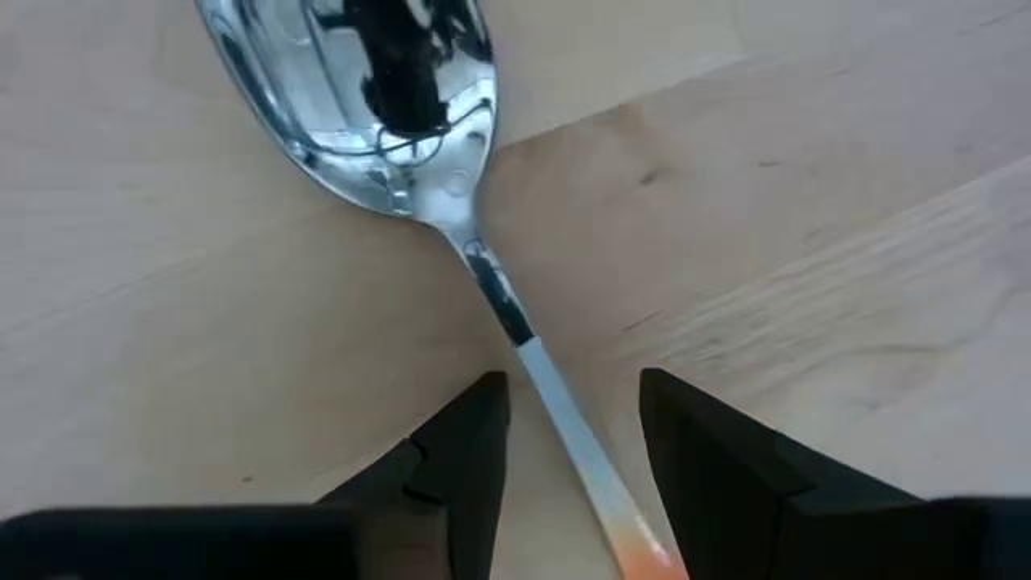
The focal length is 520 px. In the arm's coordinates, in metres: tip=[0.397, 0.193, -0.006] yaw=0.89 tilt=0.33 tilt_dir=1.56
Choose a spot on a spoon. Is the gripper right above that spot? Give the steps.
Spoon: pixel (403, 113)
Spot straight below the gripper: (550, 370)
Offset right in the image ~ -0.031 m
Offset up in the image ~ 0.056 m
Image right, in the arm's axes = (cos(yaw), sin(yaw)) = (cos(0.89), sin(0.89)) = (0.629, 0.777)
Image up, in the arm's axes = (-sin(yaw), cos(yaw)) = (-0.777, 0.629)
Move = offset right * image right + offset up * image up = -0.031 * (0.629, 0.777) + 0.056 * (-0.777, 0.629) = (-0.063, 0.011) m
Goal = tip + move = (0.397, 0.193) + (-0.063, 0.011) = (0.334, 0.204) m
Distance to move = sqrt((-0.063)**2 + 0.011**2) = 0.064 m
Lined up (within 0.02 m)? 0.064 >= 0.02, so no
